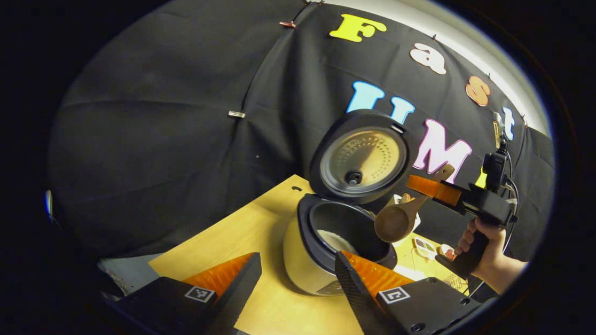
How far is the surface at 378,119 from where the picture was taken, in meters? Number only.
0.288
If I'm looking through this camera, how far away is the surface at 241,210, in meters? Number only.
0.486
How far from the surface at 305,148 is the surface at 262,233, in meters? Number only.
0.543
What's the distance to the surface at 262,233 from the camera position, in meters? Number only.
0.425
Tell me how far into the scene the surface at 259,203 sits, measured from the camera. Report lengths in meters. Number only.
0.556
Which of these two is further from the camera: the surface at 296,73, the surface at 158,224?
surface at 296,73
